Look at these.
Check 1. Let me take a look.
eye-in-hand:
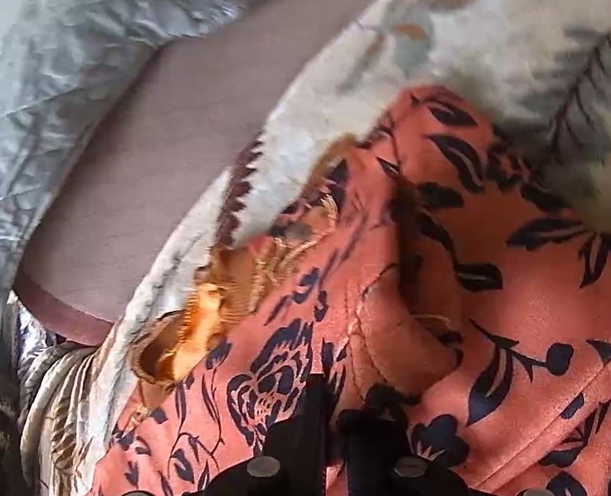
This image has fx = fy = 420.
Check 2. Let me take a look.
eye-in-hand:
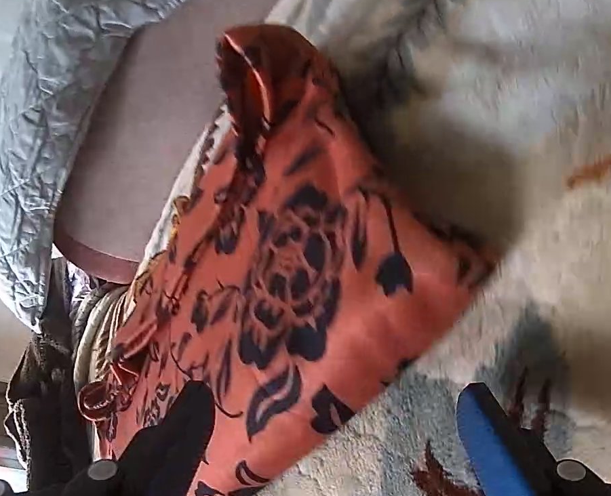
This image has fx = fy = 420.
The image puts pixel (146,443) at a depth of 8.1 cm.
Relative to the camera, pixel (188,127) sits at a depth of 50.0 cm.
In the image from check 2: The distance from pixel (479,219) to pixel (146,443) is 11.6 cm.
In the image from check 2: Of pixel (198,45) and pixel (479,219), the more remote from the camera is pixel (198,45).
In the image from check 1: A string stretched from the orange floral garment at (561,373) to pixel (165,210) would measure 42.7 cm.
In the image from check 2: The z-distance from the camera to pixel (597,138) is 8.8 cm.
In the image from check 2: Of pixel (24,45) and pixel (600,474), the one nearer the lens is pixel (600,474).
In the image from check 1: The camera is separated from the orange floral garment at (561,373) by 11.5 cm.
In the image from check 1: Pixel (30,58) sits 30.5 cm from the camera.
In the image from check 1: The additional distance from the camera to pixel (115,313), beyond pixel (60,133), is 17.5 cm.
